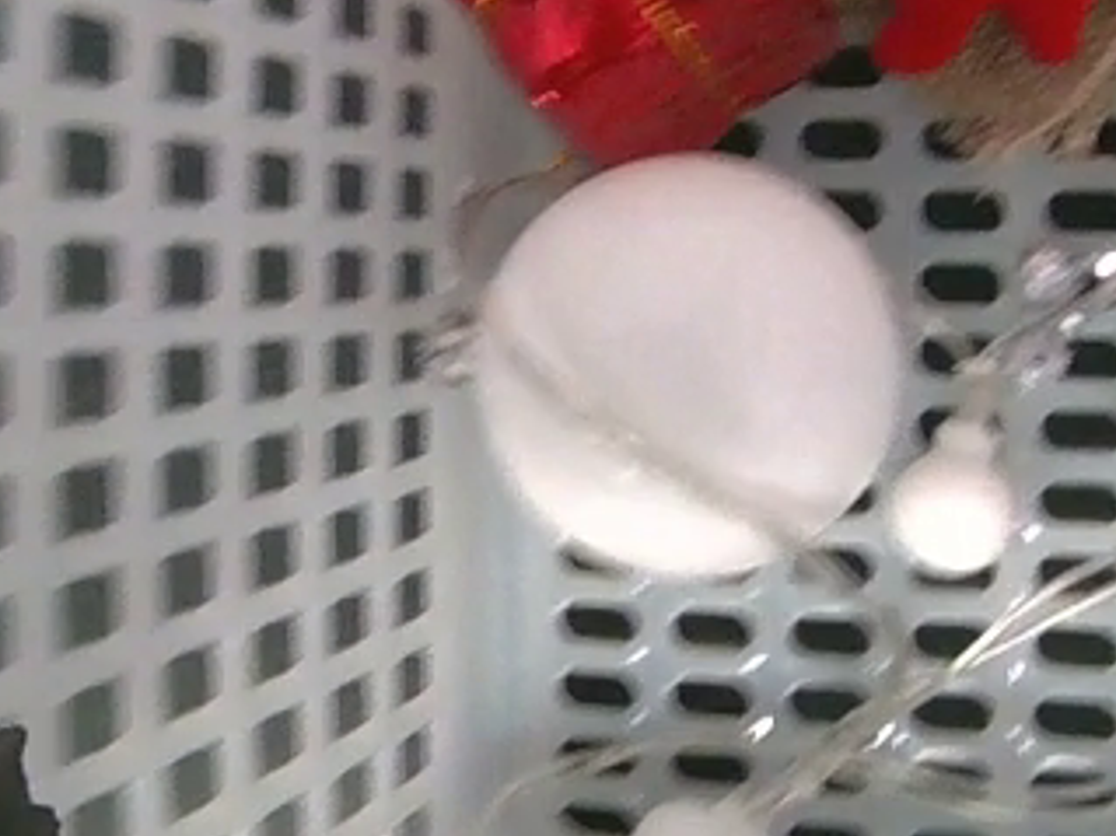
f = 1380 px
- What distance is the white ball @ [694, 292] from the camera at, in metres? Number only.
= 0.151
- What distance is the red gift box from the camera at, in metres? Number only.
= 0.156
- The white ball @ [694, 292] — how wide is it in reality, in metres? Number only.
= 0.047
